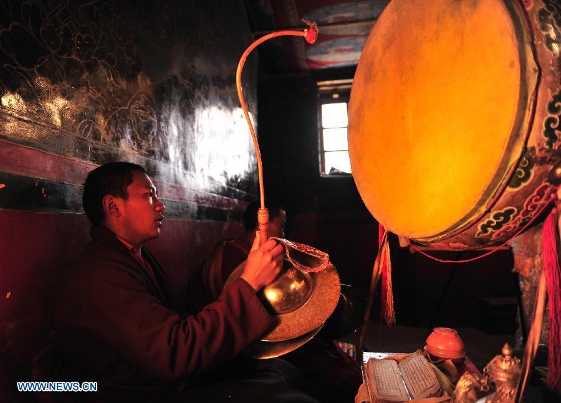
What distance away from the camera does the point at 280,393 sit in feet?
4.29

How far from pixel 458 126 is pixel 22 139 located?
1.48m

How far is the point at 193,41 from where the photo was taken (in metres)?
3.21

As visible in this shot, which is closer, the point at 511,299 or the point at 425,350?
the point at 425,350

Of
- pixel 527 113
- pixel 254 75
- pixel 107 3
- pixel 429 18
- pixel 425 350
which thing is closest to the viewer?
pixel 527 113

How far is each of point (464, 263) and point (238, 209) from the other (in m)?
2.86

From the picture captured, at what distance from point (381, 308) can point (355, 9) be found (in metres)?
4.33

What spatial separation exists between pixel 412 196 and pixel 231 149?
3.16 meters

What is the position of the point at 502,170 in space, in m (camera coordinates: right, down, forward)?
(0.54, -0.07, 0.89)

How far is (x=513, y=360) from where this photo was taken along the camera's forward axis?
1028 mm

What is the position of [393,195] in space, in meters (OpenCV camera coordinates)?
(0.41, -0.02, 1.33)

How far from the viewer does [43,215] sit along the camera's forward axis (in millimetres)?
1441

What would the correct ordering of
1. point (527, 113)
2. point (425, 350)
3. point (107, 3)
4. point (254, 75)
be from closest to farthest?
1. point (527, 113)
2. point (425, 350)
3. point (107, 3)
4. point (254, 75)

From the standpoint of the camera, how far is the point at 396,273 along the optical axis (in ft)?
17.7

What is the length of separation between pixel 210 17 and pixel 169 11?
3.24ft

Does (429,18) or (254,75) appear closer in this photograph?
(429,18)

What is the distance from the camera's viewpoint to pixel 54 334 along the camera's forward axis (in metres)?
1.18

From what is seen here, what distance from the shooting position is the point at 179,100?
111 inches

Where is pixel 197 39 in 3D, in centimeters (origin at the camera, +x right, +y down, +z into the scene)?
(-74, -145, 330)

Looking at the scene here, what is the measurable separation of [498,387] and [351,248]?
4.94 m

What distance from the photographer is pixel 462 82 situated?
102 cm

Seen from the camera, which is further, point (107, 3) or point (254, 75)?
point (254, 75)

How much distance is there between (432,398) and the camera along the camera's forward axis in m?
1.13
